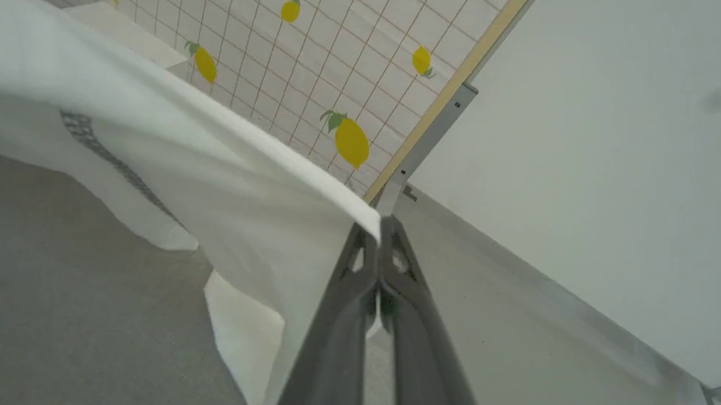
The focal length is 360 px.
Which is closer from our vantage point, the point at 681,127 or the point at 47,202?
the point at 47,202

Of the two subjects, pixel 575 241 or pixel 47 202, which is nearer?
pixel 47 202

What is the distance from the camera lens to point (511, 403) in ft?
2.58

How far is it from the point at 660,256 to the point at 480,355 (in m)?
0.49

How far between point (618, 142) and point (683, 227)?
26.6 cm

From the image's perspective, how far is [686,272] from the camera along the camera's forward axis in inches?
32.69

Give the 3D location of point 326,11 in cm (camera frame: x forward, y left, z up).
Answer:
(58.8, 5.7, 31.9)

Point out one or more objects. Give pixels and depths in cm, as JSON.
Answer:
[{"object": "plain white wall", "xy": [628, 113], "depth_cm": 68.4}]

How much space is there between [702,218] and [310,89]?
2.882ft

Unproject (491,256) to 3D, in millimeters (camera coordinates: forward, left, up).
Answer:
(1009, -370, -154)

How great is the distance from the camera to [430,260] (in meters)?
0.94

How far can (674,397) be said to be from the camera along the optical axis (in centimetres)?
107.0

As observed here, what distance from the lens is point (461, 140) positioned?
835 millimetres

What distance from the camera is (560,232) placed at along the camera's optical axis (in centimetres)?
88.6

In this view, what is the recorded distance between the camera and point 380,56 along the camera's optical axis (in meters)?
0.60

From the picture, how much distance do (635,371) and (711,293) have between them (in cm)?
36.4

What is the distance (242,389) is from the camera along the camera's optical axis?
0.22 m

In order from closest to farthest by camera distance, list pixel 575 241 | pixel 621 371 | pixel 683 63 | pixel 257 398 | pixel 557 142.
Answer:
pixel 257 398 < pixel 683 63 < pixel 557 142 < pixel 575 241 < pixel 621 371
